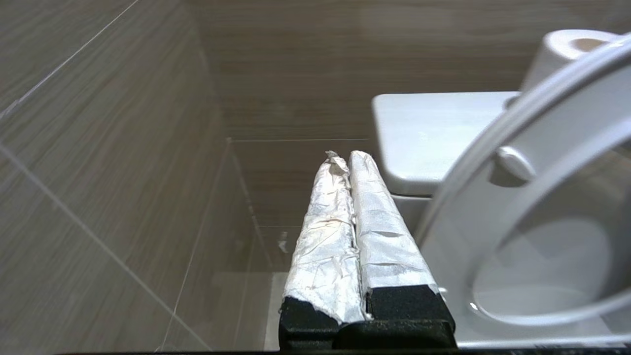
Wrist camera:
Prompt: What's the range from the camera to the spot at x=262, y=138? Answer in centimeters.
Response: 68.1 cm

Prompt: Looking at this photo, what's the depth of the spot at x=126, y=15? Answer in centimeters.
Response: 35.7 cm

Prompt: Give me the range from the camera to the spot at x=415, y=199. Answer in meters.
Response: 0.367 m

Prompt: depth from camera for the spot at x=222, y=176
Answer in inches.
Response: 26.6 in

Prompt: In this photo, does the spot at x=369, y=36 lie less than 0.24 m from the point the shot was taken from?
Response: No

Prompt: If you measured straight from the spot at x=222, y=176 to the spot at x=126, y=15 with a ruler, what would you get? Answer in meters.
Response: 0.366 m

